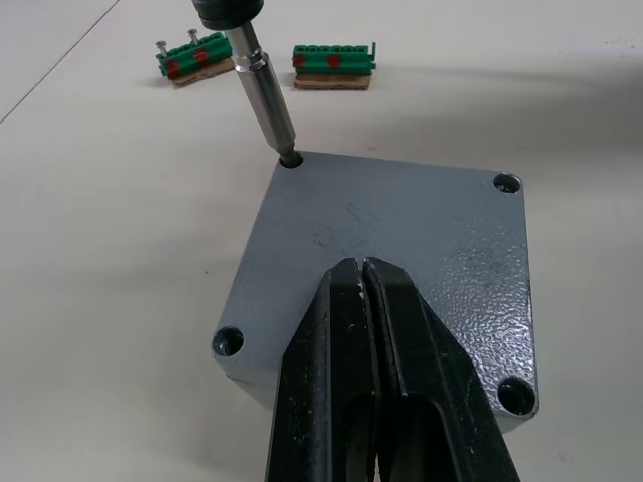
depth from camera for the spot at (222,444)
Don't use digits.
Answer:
Five inches.
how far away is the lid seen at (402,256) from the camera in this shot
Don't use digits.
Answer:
Four inches.
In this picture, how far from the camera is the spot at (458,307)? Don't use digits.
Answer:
Four inches.
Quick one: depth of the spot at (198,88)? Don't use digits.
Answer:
Ten inches.
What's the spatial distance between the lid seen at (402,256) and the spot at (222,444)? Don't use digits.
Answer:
Four inches.
